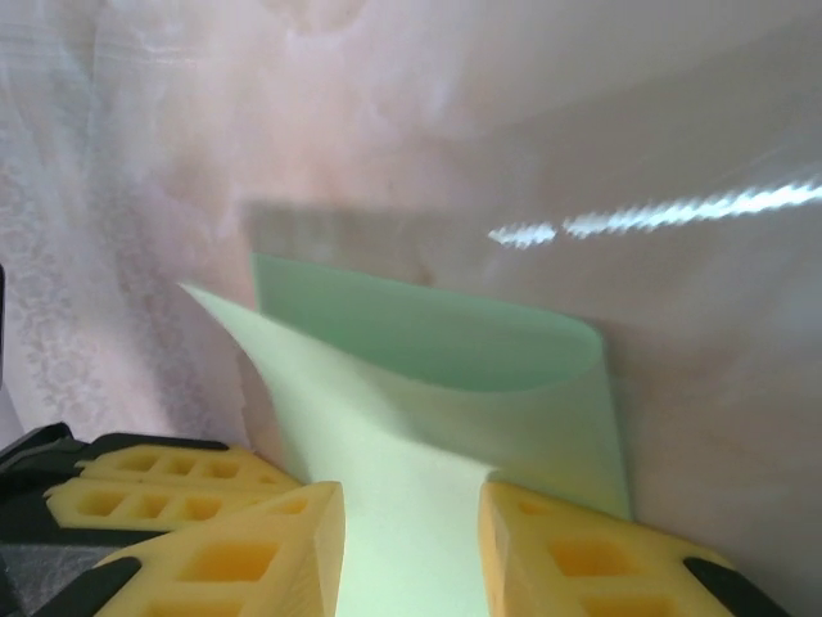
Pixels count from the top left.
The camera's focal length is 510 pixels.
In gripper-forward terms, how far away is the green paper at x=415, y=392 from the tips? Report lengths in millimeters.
12
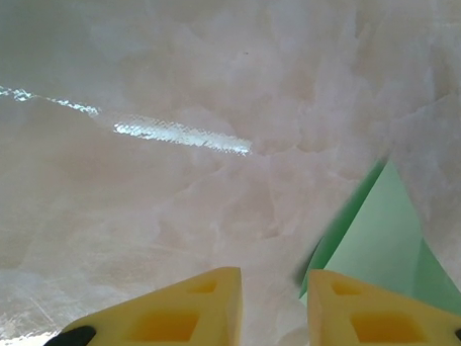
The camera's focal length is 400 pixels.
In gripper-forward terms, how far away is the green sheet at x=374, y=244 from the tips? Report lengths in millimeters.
131
